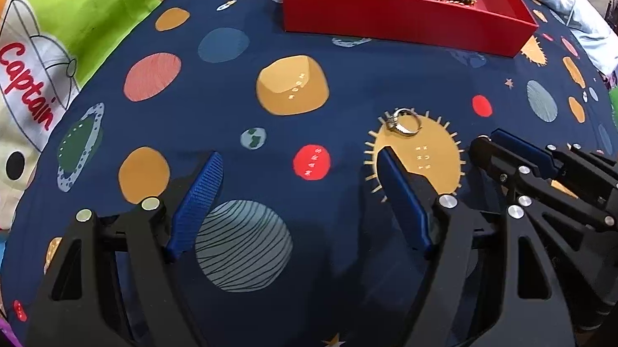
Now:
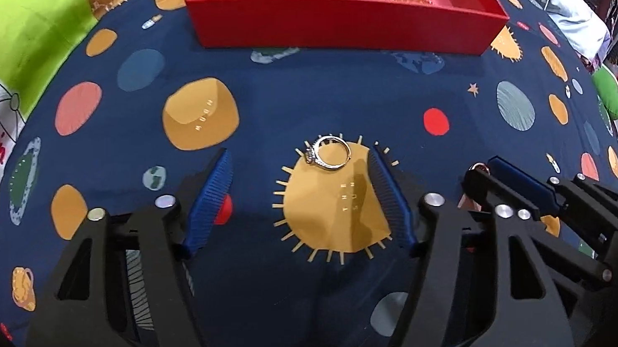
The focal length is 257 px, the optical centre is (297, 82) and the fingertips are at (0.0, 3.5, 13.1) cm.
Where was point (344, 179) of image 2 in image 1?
[418, 143]
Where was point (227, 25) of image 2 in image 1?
[315, 11]
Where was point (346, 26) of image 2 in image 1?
[413, 22]
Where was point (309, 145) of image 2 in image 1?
[389, 115]
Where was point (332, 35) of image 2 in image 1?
[400, 29]
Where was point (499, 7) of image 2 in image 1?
[529, 16]
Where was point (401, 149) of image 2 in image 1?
[457, 124]
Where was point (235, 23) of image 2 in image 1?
[323, 10]
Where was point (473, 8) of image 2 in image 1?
[507, 15]
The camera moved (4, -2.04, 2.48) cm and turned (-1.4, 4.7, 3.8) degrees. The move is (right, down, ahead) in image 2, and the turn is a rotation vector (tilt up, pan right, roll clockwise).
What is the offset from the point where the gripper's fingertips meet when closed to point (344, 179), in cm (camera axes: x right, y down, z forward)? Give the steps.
Same point in image 1: (418, 143)
Lens distortion: too large to triangulate
Estimated depth ≈ 12.3 cm
Right of the camera ≈ 2.4 cm
Down from the camera ≈ 5.0 cm
From the fingertips = (right, down, depth) - fingertips = (2.4, 5.0, 12.3) - (0.0, 3.5, 13.1) = (2.4, 1.5, -0.8) cm
Between the fingers? maybe
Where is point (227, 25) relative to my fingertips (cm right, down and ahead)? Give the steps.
Same point in image 1: (315, 11)
Lens distortion: small
With the camera's turn undone = (315, 11) rotated by (1.4, -4.7, -3.8) degrees = (289, 4)
Shift in x = 289 - 227 = 62 px
Pixels from centre = 289 - 297 = -8 px
Depth = (focal length · move right - pixels from centre · move ahead) / shift = (257 · 4 - (-8) · 2.48) / 62 = (1028 - (-19.84)) / 62 = 1047.84 / 62 = 16.9 cm
Right of the camera ≈ -4.8 cm
Down from the camera ≈ -4.0 cm
From the fingertips = (right, down, depth) - fingertips = (-4.8, -4.0, 16.9) - (0.0, 3.5, 13.1) = (-4.8, -7.5, 3.8) cm
Between the fingers? no
